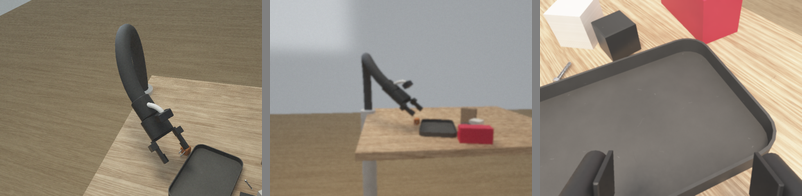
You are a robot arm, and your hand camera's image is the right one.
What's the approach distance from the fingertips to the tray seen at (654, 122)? 11.0 centimetres
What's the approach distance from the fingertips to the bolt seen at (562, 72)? 17.5 centimetres
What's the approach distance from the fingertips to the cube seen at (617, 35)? 17.2 centimetres
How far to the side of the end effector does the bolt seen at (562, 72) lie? left: 12.5 centimetres
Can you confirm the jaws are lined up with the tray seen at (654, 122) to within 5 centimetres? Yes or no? yes
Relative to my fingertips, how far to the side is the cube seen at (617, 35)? left: 6.0 centimetres
